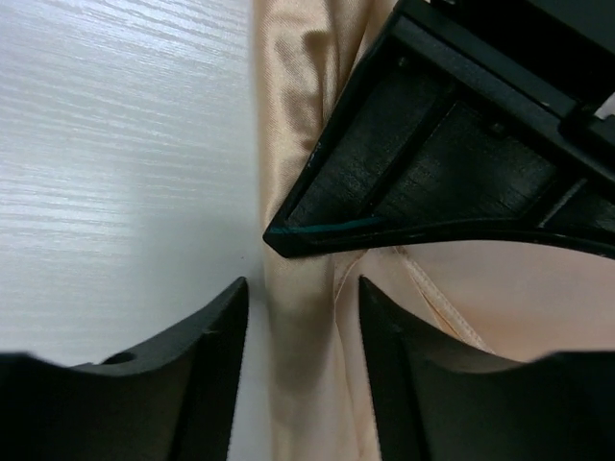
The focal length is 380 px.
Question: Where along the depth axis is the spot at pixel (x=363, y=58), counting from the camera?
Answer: 99 mm

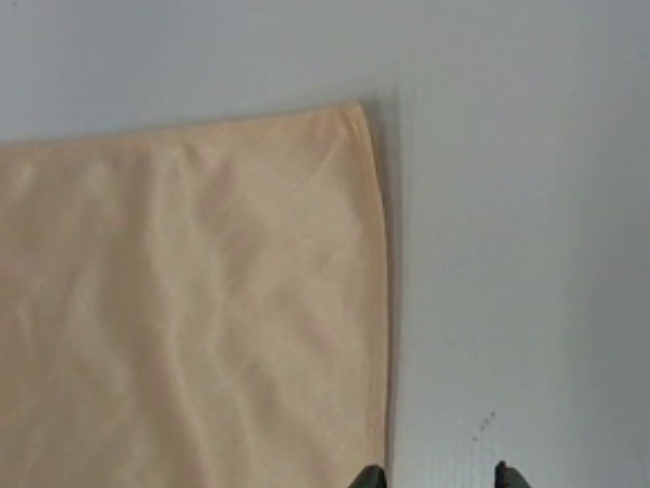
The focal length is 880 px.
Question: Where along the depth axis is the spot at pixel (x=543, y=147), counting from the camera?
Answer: 339 mm

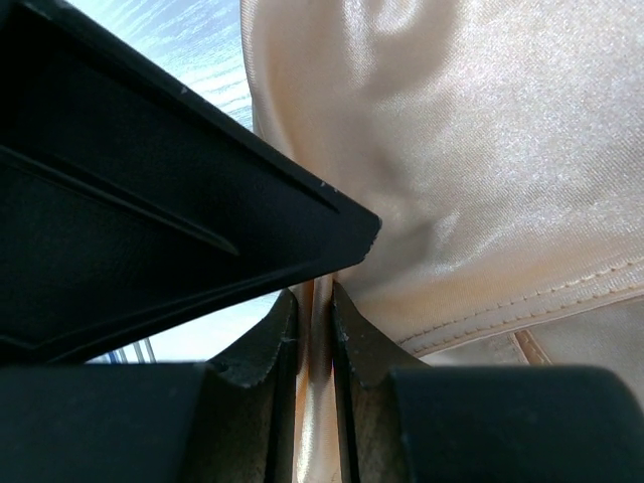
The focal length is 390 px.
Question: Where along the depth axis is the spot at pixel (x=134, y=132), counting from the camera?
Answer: 70 mm

